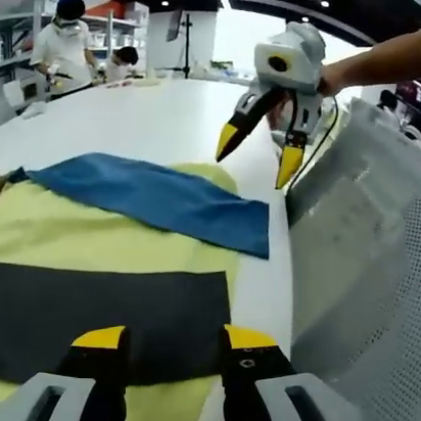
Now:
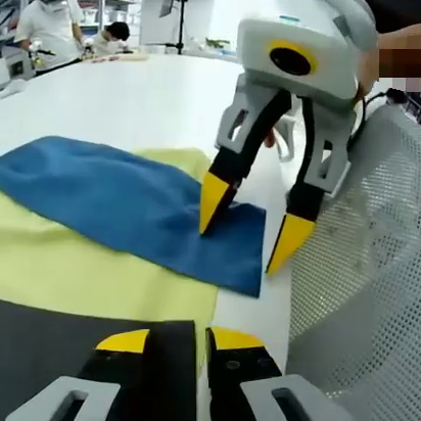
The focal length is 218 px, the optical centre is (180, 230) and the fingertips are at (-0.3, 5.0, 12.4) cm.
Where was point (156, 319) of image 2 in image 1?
[198, 272]
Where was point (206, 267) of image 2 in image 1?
[230, 239]
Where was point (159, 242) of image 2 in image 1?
[196, 224]
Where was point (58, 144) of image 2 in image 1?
[103, 159]
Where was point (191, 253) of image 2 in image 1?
[219, 231]
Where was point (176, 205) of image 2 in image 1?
[205, 201]
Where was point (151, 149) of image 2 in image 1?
[180, 164]
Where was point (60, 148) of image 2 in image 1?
[106, 162]
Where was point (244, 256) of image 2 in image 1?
[256, 233]
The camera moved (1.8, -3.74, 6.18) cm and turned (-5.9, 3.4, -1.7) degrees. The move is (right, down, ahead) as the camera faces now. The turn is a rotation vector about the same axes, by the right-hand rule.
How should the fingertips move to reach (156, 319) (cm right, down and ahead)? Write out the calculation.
In image 1: (198, 272)
Lens distortion: small
Without the rotation = (198, 272) rotated by (5.9, -3.4, 1.7) degrees = (184, 249)
Disparity in y = 249 - 319 = -70 px
Pixels from centre = 249 - 230 = 19 px
Depth = (focal length × move down - pixels from centre × move ahead) / disparity = (218 × (-3.74) - 19 × 6.18) / (-70) = (-815.32 - 117.42) / (-70) = -932.74 / (-70) = 13.3 cm
Right of the camera ≈ -1.6 cm
Down from the camera ≈ 5.8 cm
From the fingertips = (right, down, depth) - fingertips = (-1.6, 5.8, 13.3) - (-0.3, 5.0, 12.4) = (-1.3, 0.8, 0.9) cm
Is that point where the fingertips would close? maybe
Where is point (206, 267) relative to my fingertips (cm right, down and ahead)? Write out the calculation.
In image 1: (230, 239)
Lens distortion: small
Without the rotation = (230, 239) rotated by (5.9, -3.4, 1.7) degrees = (217, 218)
Disparity in y = 218 - 267 = -49 px
Pixels from centre = 218 - 230 = -12 px
Depth = (focal length × move down - pixels from centre × move ahead) / disparity = (218 × (-3.74) - (-12) × 6.18) / (-49) = (-815.32 - (-74.16)) / (-49) = -741.16 / (-49) = 15.1 cm
Right of the camera = (x - centre x) × depth / focal length = (206 - 180) × 15.1 / 218 = 1.8 cm
Down from the camera = (y - centre y) × depth / focal length = (267 - 230) × 15.1 / 218 = 2.6 cm
From the fingertips = (right, down, depth) - fingertips = (1.8, 2.6, 15.1) - (-0.3, 5.0, 12.4) = (2.1, -2.4, 2.7) cm
Is that point where the fingertips would close? no
